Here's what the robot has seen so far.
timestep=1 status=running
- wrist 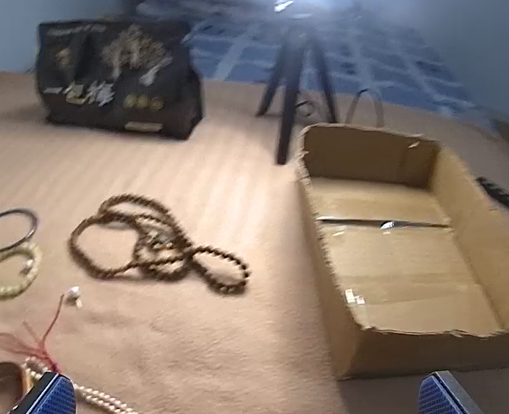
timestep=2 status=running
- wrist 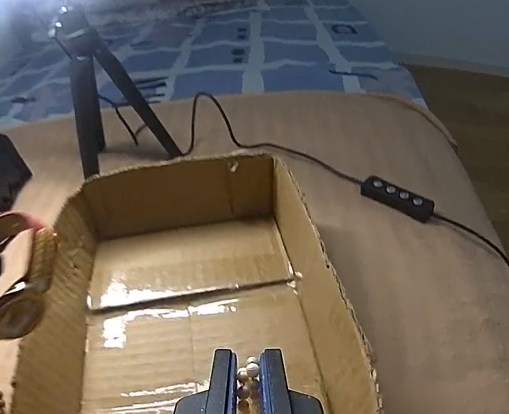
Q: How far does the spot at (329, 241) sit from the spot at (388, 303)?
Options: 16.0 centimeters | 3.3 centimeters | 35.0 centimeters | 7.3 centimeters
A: 7.3 centimeters
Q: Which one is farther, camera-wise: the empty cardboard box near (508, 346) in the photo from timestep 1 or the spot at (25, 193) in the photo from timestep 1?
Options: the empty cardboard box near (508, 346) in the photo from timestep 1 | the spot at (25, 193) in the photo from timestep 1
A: the spot at (25, 193) in the photo from timestep 1
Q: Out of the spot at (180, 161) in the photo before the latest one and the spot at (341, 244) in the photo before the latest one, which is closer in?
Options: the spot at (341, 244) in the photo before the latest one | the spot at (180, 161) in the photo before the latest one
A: the spot at (341, 244) in the photo before the latest one
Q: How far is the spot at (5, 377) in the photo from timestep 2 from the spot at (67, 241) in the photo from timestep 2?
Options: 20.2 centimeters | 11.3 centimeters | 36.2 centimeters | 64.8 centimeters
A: 11.3 centimeters
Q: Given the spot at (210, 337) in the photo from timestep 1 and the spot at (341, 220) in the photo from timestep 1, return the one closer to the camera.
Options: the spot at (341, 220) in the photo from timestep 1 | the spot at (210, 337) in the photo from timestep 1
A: the spot at (210, 337) in the photo from timestep 1
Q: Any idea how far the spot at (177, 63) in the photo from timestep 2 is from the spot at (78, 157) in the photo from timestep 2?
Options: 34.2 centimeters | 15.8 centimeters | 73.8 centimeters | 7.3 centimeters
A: 34.2 centimeters
